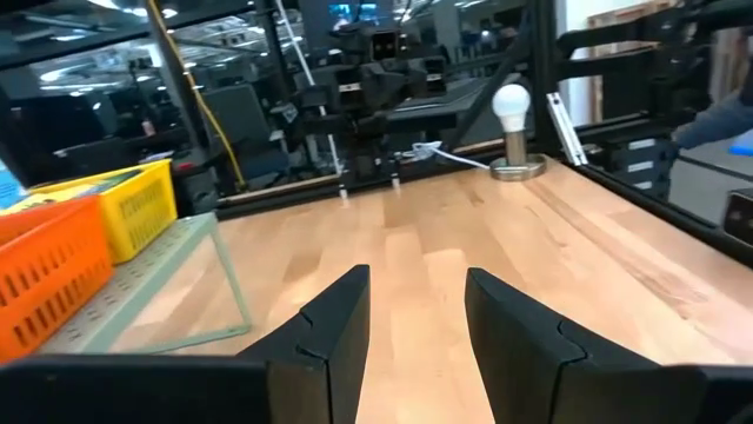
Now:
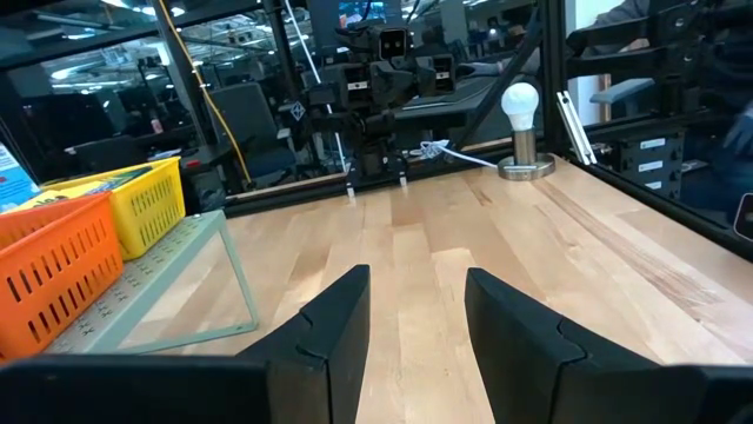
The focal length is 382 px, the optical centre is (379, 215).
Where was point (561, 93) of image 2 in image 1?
[552, 95]
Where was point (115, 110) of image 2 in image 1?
[106, 112]
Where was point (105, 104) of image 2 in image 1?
[95, 106]
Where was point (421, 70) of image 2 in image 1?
[413, 71]
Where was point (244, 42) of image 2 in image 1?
[236, 44]
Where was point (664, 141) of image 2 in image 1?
[653, 142]
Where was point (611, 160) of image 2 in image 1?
[601, 161]
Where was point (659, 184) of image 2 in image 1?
[648, 184]
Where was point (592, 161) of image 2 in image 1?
[582, 162]
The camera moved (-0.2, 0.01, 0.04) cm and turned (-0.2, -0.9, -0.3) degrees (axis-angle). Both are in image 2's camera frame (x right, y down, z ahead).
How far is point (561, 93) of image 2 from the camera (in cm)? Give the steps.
Match in image 1: (552, 95)
Lens distortion: small
Corrected for the turn = (552, 95) rotated by (0.2, 0.9, 0.3) degrees = (560, 94)
Disparity in x = 560 - 561 = -1 px, too small to triangulate
Depth ≈ 70.4 cm
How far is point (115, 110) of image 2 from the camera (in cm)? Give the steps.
Match in image 1: (106, 112)
Lens distortion: small
Corrected for the turn = (106, 112) rotated by (0.2, 0.9, 0.3) degrees = (115, 110)
Disparity in x = 115 - 115 = 0 px, too small to triangulate
Depth ≈ 248.4 cm
